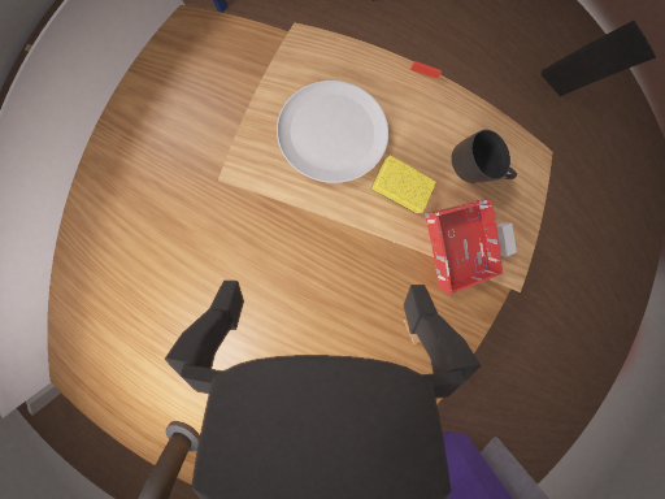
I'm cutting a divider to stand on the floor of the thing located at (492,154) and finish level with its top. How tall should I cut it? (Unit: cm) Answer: 6.6 cm
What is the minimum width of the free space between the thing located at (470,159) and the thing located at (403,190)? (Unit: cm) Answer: 6.1 cm
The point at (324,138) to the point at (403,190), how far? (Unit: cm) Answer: 15.3 cm
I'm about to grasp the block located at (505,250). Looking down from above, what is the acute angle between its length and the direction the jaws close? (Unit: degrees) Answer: 71°
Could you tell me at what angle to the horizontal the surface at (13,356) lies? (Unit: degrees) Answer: 90°
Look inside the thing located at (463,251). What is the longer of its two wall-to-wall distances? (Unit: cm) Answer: 12.9 cm
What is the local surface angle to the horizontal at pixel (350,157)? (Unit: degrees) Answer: 0°
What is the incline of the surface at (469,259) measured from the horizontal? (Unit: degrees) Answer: 0°
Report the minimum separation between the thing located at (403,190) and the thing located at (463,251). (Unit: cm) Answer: 1.6 cm
